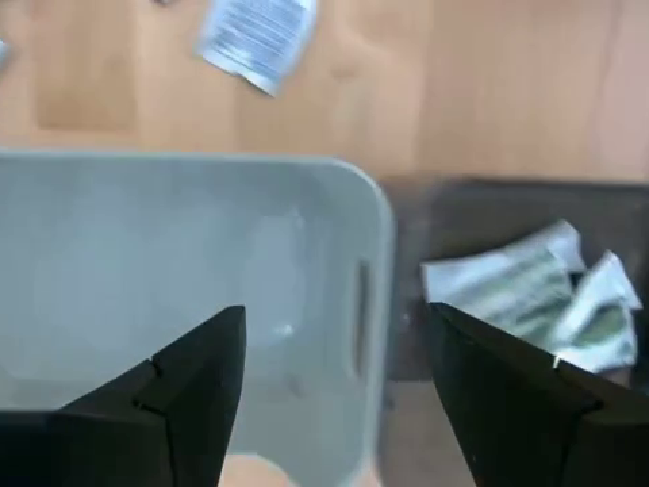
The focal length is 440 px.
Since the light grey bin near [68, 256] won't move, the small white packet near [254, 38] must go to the left in the image to meet it.
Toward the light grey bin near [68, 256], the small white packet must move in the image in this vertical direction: down.
